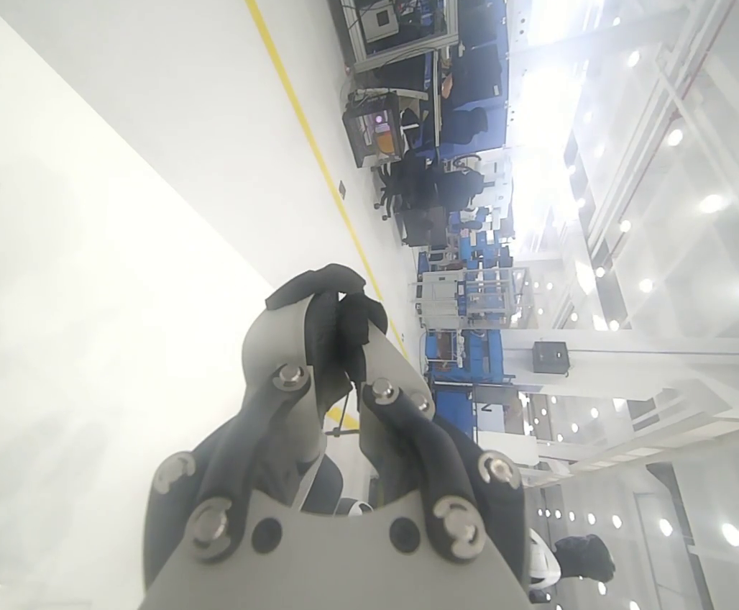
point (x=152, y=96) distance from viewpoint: 1.01 m
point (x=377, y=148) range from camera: 2.93 m
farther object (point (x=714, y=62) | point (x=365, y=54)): point (x=714, y=62)
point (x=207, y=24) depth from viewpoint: 1.24 m
